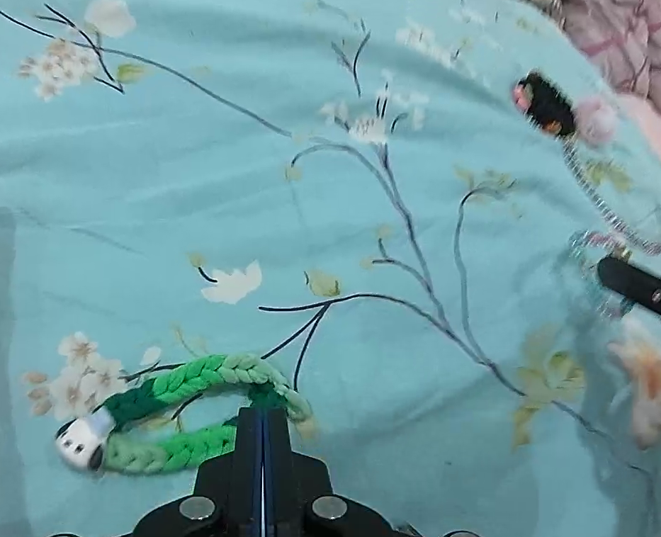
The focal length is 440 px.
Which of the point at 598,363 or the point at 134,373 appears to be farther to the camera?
the point at 598,363

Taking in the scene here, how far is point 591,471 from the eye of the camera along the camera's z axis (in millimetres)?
179

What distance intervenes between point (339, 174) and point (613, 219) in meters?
0.25

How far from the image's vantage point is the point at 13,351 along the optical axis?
128mm

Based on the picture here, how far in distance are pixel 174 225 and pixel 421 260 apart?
4.65 inches

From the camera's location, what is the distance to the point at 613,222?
305 mm

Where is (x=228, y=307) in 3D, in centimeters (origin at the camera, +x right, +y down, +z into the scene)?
(-4.2, 1.6, 17.8)

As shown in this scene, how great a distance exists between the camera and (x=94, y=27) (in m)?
0.20

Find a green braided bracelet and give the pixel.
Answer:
[174, 411]

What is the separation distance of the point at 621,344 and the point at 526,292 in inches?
3.46

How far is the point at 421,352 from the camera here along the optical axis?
7.45 inches

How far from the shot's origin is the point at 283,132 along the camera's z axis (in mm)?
229

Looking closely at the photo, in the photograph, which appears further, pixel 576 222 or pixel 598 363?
pixel 576 222

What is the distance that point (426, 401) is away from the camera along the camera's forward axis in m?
0.18

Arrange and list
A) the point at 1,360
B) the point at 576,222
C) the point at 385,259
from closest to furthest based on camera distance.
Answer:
1. the point at 1,360
2. the point at 385,259
3. the point at 576,222

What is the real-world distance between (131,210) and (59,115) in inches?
2.69

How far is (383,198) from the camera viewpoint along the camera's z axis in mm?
227

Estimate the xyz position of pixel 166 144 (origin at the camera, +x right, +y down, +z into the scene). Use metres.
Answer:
(-0.078, -0.063, 0.200)
